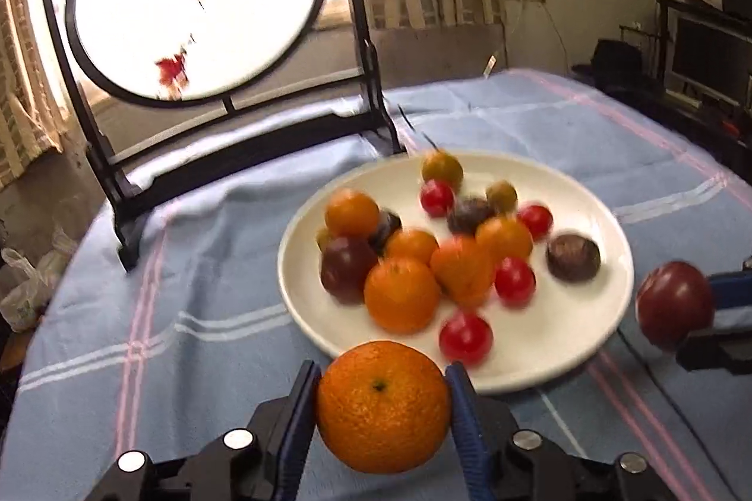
To fit around the orange near column 381, row 395, the fingers should spread 40 millimeters.
The orange near column 381, row 395 and the white plate near column 566, row 322 are 164 millimeters apart.
The camera is separated from the white plate near column 566, row 322 by 212 millimeters.
